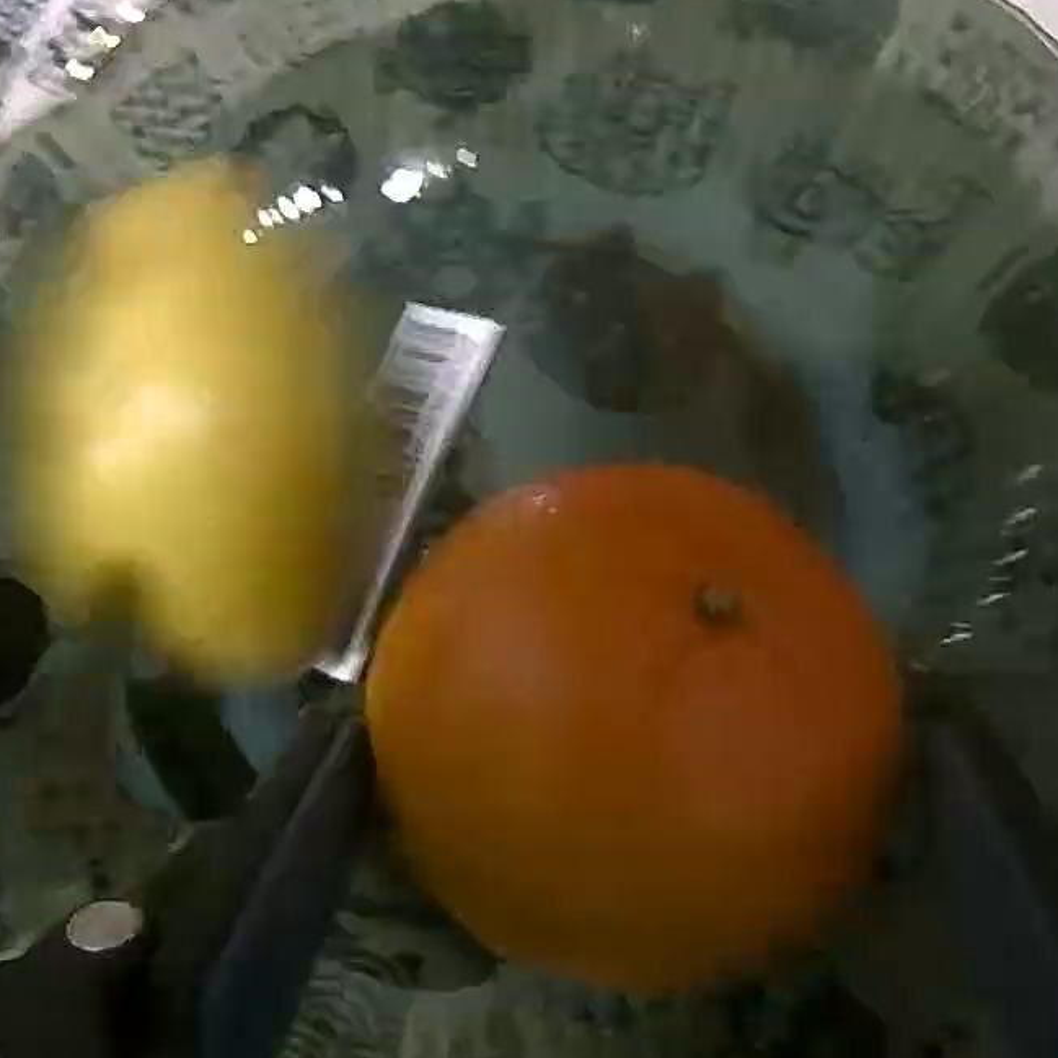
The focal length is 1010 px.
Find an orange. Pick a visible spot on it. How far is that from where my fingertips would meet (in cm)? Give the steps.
Where the fingertips would meet: pixel (655, 753), depth: about 12.9 cm
Orange: pixel (630, 698), depth: about 9.6 cm
Ahead = object depth - fingertip depth = 9.6 - 12.9 = -3.3 cm
Right of the fingertips: about -0.3 cm
Down from the fingertips: about -1.5 cm
Distance = sqrt(ahead^2 + right^2 + down^2) = sqrt((-3.3)^2 + (-0.3)^2 + (-1.5)^2) = 3.6 cm
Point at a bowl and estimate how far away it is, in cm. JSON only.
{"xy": [784, 212], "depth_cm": 17.6}
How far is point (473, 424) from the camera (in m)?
0.186
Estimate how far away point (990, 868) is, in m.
0.088
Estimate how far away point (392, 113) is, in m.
0.205
